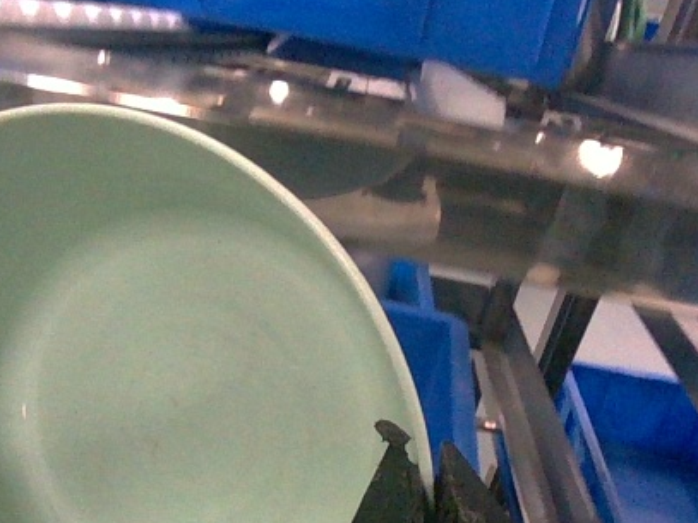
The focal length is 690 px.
<question>What is the depth value of the surface at column 36, row 491 (inches)? Just the number.</question>
<answer>6.0</answer>
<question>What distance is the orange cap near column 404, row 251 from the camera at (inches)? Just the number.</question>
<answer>Not in frame.</answer>
<question>Find the pale green bowl and give the pixel.</question>
<answer>column 90, row 427</answer>
<question>How far back from the lens is the surface at column 28, row 240 (inches)? Just the number.</question>
<answer>5.5</answer>
